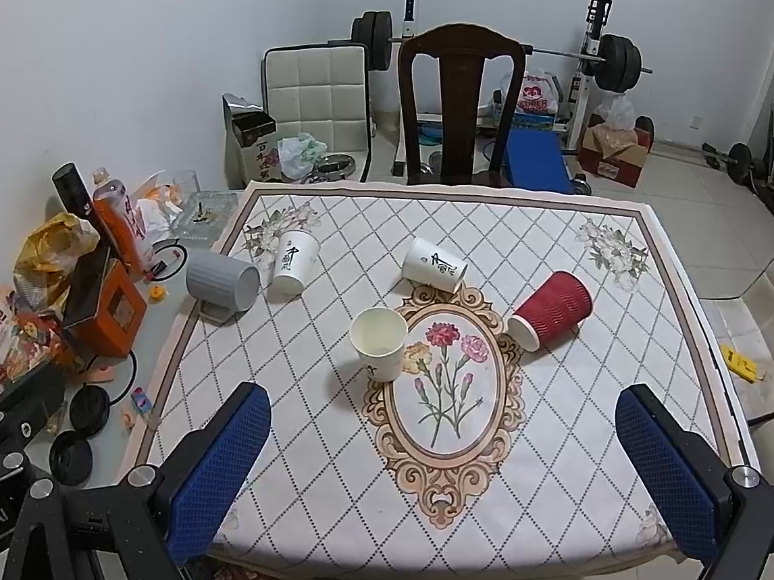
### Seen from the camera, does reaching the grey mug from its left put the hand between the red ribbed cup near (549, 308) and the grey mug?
no

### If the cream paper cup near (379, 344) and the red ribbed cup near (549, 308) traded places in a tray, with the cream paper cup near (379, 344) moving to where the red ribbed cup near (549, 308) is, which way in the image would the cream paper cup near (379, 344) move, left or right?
right

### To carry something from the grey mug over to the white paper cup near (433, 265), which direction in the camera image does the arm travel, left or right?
right

